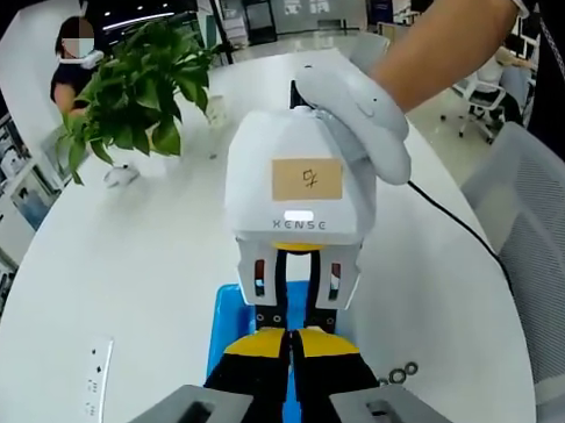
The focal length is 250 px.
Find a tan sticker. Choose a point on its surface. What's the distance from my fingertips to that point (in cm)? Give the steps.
Where the fingertips would meet: pixel (296, 334), depth ≈ 11.6 cm
Tan sticker: pixel (299, 179), depth ≈ 9.0 cm
Forward = object depth - fingertip depth = 9.0 - 11.6 = -2.6 cm
Right of the fingertips ≈ 0.0 cm
Down from the fingertips ≈ -7.3 cm
Total distance = sqrt(forward^2 + right^2 + down^2) = sqrt((-2.6)^2 + 0.0^2 + (-7.3)^2) = 7.7 cm
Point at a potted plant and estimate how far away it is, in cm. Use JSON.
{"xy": [130, 113], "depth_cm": 34.5}
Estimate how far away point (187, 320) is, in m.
0.280
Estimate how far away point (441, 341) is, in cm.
21.5
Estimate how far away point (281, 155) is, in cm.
9.2
